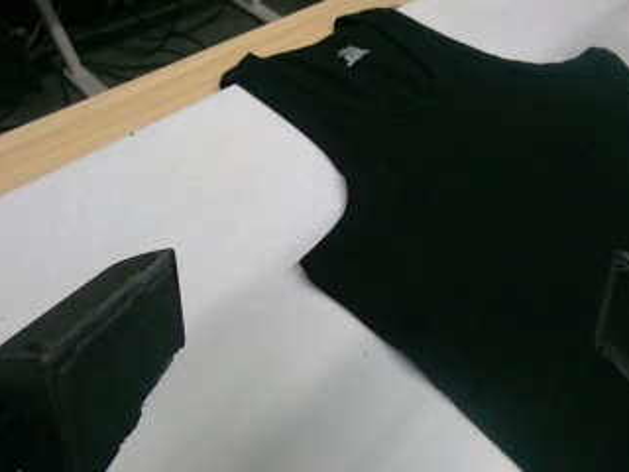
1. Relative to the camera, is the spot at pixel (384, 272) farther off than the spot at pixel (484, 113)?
Nope.
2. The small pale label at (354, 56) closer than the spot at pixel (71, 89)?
Yep.
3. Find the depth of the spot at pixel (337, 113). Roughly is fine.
About 36 cm.
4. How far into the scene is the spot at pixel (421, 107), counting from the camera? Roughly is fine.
About 36 cm.
